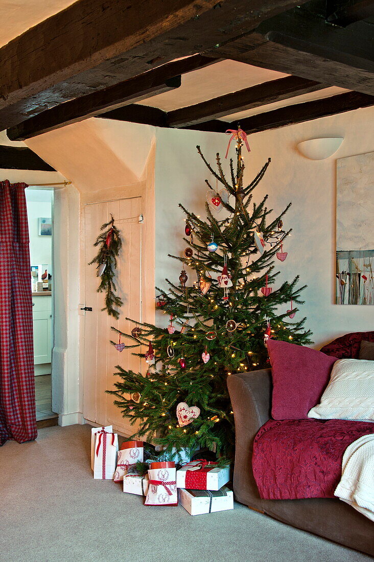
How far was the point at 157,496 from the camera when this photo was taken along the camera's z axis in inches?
115

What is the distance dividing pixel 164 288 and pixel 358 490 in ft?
6.57

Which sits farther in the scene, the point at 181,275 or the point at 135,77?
the point at 181,275

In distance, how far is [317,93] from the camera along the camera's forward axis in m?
3.44

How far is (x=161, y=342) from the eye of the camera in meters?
3.49

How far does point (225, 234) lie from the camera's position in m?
3.29

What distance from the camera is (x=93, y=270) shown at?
4.46m

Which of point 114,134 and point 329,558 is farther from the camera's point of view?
point 114,134

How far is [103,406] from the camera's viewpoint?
170 inches

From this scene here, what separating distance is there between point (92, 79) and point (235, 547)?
7.13 ft

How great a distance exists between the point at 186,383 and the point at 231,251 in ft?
2.76

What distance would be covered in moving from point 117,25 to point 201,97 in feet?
5.75

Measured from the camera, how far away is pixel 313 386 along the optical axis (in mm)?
2887

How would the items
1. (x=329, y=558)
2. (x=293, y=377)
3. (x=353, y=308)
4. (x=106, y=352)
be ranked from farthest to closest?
(x=106, y=352), (x=353, y=308), (x=293, y=377), (x=329, y=558)

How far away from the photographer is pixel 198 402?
10.7 feet

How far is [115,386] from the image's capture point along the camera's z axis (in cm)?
393

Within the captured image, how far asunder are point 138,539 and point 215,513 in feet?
1.55

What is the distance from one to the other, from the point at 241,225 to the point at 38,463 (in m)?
2.10

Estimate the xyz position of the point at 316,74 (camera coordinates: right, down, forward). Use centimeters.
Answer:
(52, -82, 214)

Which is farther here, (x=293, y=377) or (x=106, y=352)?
(x=106, y=352)

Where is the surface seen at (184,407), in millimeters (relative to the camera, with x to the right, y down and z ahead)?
(-16, 735, 3107)

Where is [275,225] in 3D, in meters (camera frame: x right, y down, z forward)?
(0.56, -0.35, 3.41)

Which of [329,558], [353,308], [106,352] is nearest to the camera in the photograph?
[329,558]
